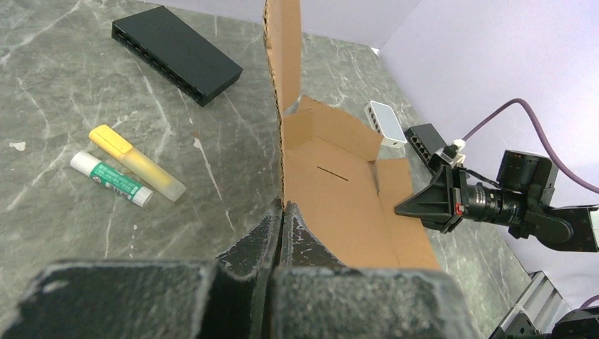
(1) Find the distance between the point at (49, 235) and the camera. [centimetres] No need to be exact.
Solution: 27
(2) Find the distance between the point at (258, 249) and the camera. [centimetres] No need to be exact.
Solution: 9
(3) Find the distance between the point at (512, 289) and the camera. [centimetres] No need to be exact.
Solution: 59
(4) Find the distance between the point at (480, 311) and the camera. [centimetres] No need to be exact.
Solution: 51
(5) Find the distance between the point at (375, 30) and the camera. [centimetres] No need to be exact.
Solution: 83
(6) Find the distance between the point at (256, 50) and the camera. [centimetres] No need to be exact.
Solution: 58
